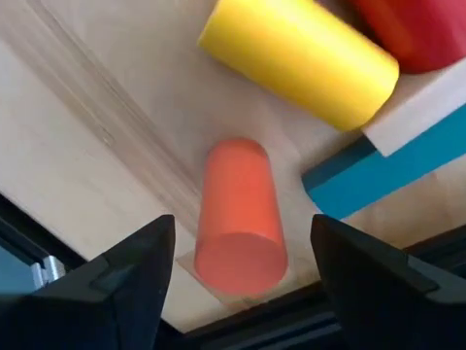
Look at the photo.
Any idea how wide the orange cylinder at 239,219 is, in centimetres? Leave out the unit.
2.6
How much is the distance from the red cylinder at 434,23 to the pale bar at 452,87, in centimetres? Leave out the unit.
2.0
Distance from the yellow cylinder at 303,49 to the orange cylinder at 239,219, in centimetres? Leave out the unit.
5.2
